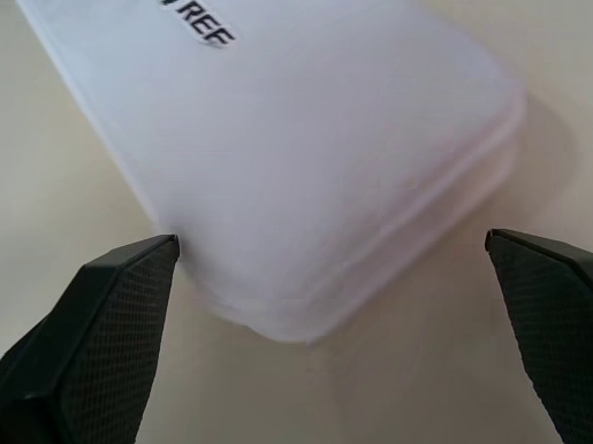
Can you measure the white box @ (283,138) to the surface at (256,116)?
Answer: 1.0 centimeters
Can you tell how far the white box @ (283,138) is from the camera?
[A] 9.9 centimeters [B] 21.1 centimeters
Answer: A
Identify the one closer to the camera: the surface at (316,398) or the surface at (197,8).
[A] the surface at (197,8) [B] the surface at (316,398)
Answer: B
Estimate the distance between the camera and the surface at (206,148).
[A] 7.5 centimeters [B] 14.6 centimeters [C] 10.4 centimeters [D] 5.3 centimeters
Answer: C
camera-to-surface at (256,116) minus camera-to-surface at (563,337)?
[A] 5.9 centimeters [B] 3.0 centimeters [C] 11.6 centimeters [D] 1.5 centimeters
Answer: B
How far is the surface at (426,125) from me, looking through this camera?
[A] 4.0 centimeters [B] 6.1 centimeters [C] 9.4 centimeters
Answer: C
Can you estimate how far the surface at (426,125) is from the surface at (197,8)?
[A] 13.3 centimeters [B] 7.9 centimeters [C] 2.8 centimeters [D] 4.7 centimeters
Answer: B
